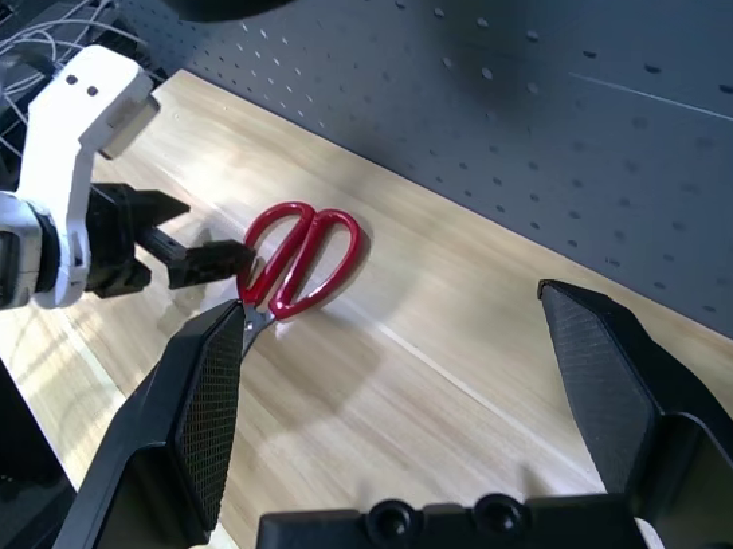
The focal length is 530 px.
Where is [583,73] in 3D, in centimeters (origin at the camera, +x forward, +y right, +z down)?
(20.0, 8.2, -7.6)

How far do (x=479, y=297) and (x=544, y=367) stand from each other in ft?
0.17

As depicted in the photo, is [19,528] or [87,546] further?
[19,528]

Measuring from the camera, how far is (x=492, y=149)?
27.3cm

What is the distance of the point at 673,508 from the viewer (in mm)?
84

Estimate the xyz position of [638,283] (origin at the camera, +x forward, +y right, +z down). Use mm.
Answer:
(276, 141, 5)

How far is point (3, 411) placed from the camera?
2.380 ft

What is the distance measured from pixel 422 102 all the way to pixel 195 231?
0.648 feet

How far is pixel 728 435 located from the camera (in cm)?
7.5

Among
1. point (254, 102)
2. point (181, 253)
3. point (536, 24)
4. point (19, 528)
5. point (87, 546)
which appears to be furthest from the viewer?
point (19, 528)

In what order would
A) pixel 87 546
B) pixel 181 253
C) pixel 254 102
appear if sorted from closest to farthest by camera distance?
pixel 87 546
pixel 181 253
pixel 254 102

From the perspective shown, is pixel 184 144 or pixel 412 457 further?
pixel 184 144

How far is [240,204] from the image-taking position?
15.46 inches

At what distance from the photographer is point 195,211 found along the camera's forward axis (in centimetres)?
40.1

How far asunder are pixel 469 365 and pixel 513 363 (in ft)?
0.08

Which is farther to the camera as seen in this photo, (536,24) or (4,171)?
(4,171)

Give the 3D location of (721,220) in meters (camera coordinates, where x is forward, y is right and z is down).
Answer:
(0.208, 0.140, -0.021)

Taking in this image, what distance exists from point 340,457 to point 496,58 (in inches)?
8.08

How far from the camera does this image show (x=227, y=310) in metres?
0.12

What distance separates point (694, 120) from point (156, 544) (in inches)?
7.93

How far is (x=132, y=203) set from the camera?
0.31m

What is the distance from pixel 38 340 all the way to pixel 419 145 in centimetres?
30.3

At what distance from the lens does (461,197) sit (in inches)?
13.08
